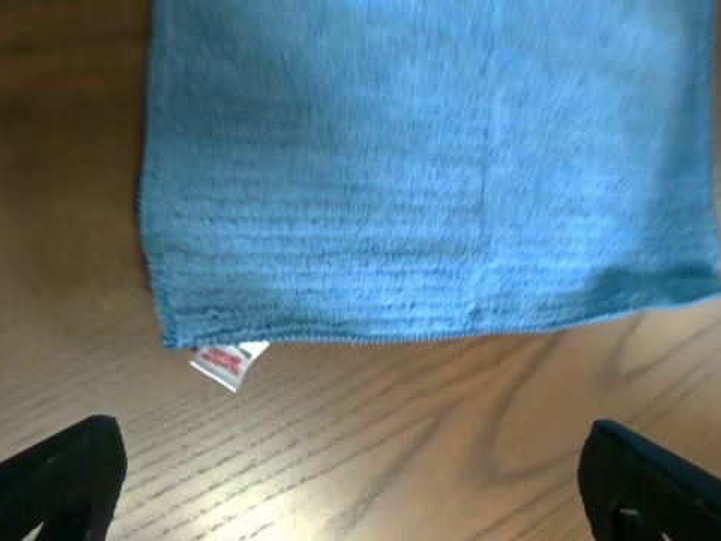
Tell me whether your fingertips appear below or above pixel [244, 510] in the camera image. Above
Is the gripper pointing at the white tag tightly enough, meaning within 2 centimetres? No
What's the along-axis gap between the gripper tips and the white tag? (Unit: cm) 8.1
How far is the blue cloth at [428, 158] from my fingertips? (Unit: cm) 15.4
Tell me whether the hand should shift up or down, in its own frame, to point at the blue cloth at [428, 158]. up
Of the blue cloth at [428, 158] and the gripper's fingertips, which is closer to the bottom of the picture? The gripper's fingertips
